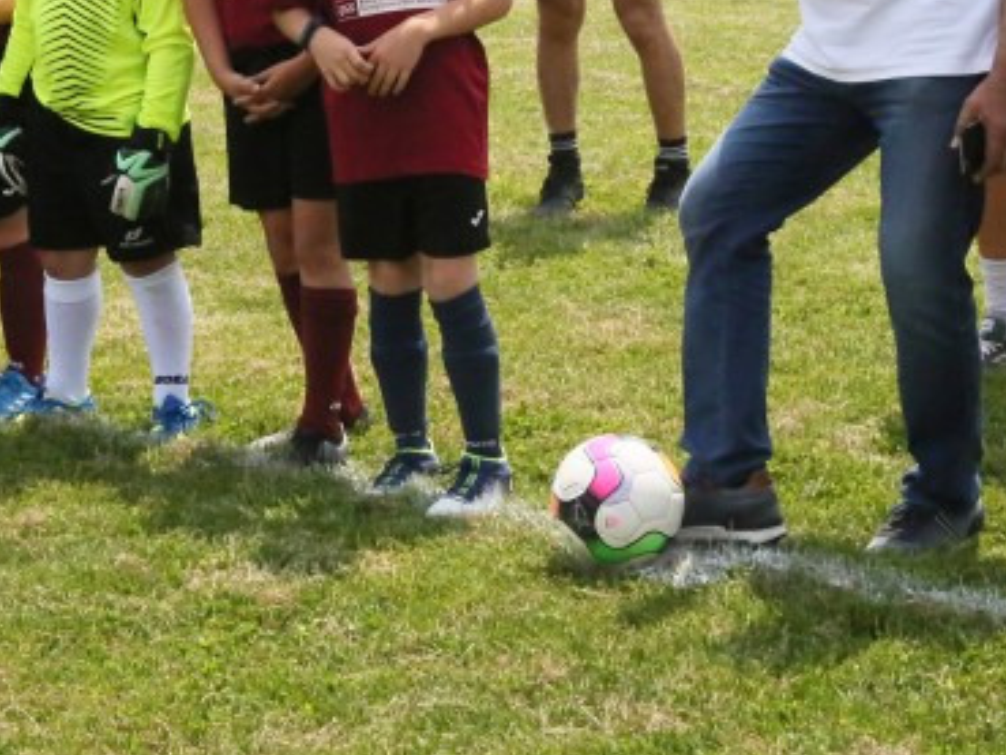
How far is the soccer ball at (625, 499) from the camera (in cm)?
469.5
